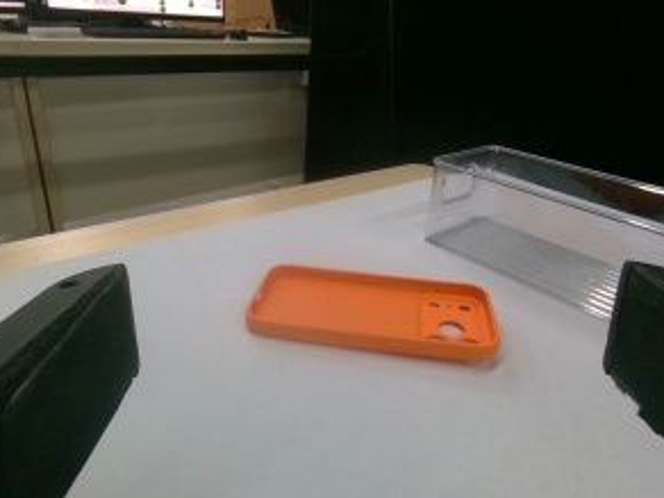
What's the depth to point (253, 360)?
26.9 centimeters
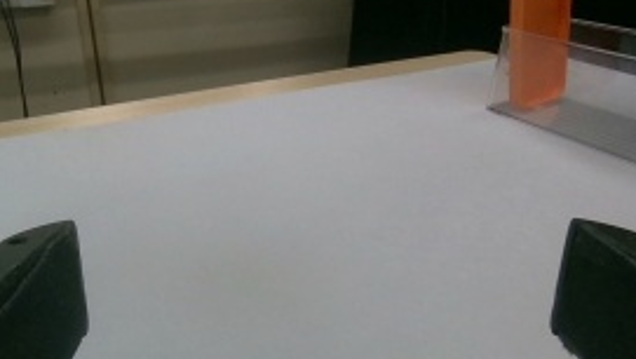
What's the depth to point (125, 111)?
47.6 centimeters
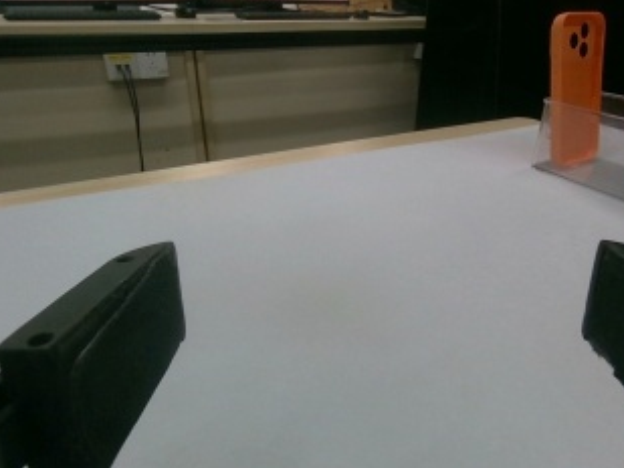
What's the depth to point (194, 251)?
30.8 centimeters
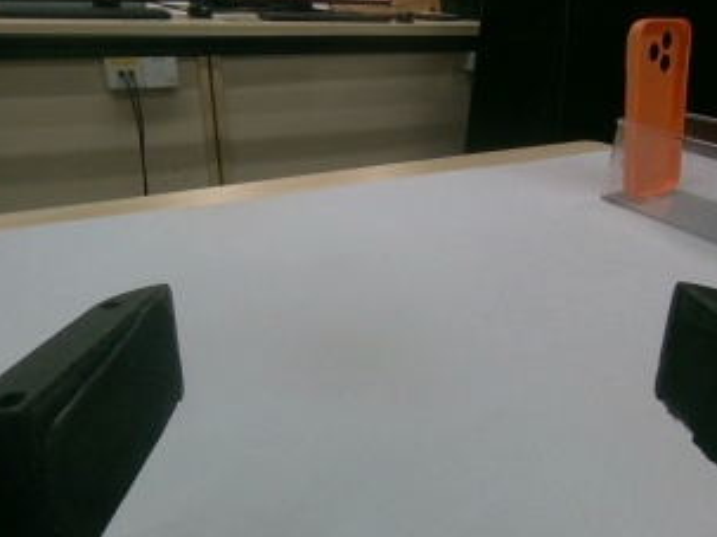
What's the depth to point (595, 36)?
129.3 centimeters
